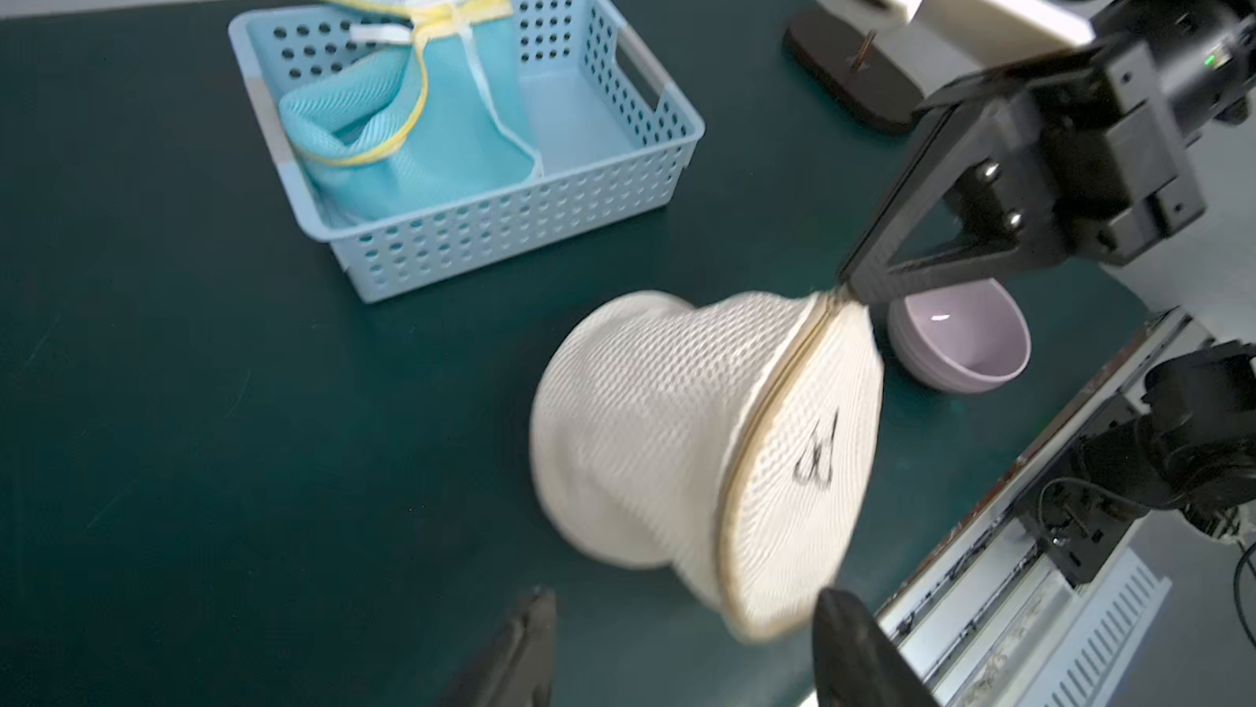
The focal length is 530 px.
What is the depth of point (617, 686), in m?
0.30
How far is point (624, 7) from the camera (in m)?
0.65
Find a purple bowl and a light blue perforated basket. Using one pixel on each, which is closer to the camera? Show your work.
Purple bowl: at (959, 334), depth ≈ 47.6 cm
Light blue perforated basket: at (617, 124), depth ≈ 53.0 cm
Depths: 47.6 < 53.0
Closer to the camera: purple bowl
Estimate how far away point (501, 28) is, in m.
0.45
